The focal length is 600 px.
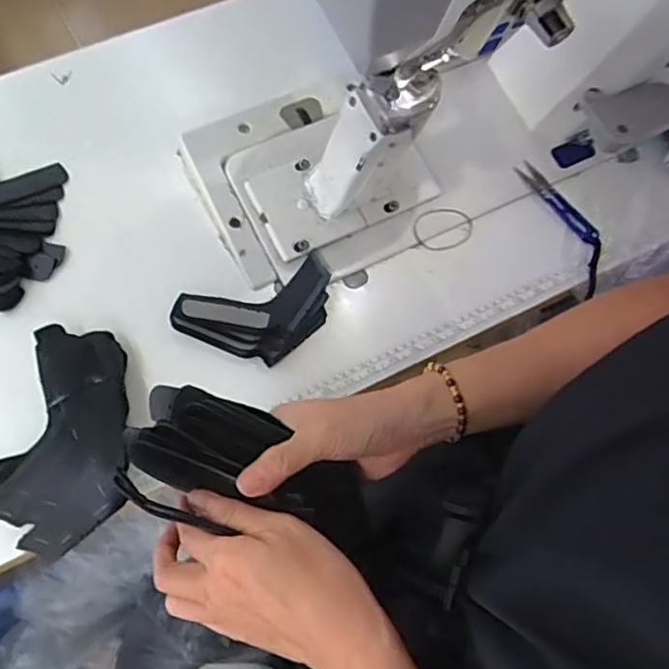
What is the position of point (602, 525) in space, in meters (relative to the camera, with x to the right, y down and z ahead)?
(0.100, 0.072, 0.247)

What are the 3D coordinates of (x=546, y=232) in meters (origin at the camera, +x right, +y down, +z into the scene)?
(0.242, -0.120, 0.733)

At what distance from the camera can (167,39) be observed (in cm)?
79.6

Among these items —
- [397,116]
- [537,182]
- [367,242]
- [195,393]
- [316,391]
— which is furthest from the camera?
[537,182]

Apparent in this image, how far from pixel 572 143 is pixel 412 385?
528 millimetres

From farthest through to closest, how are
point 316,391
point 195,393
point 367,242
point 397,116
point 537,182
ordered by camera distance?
point 537,182 → point 367,242 → point 316,391 → point 397,116 → point 195,393

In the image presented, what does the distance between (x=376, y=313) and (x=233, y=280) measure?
0.160 metres

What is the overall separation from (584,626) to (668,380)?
0.101m

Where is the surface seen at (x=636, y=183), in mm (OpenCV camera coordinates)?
(360, -185, 775)

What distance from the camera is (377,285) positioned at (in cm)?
67.7

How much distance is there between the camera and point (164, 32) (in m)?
0.793

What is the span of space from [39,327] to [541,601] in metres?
0.504

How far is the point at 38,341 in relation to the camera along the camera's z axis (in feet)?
1.859

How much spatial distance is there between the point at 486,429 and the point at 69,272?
461 millimetres

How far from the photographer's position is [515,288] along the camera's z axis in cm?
70.4

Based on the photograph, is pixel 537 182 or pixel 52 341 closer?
pixel 52 341

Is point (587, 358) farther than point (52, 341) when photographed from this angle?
No

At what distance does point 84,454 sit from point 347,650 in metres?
0.321

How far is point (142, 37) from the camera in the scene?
2.564ft

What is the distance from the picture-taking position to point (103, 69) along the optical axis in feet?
2.478

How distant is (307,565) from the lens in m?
0.320

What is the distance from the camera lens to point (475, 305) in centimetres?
68.7

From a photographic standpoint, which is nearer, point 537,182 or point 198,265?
point 198,265
